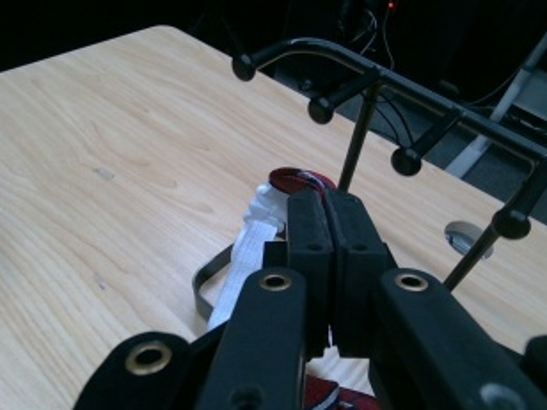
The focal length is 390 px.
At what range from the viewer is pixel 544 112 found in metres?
1.36

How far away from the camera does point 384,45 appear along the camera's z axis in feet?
5.81

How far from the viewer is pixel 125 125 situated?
1.448ft

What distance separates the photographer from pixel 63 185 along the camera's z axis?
371mm

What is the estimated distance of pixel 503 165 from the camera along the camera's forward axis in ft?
5.08

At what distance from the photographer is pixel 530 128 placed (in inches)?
67.07

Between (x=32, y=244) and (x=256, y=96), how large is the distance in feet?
1.02

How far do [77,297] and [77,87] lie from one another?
29.7 centimetres

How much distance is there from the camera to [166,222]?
1.155ft

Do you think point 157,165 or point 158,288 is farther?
point 157,165

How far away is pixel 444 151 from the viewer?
156.1 cm

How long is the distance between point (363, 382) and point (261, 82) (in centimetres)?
41.0

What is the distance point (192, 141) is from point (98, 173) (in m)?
0.10

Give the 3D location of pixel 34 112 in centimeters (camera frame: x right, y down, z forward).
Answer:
(-26.5, -10.3, 43.8)

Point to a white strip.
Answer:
(253, 236)

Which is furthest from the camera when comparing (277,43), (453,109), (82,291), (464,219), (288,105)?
(288,105)

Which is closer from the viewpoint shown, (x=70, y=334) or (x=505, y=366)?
(x=505, y=366)

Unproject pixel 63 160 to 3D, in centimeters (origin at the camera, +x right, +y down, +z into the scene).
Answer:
(-21.0, -4.4, 39.2)
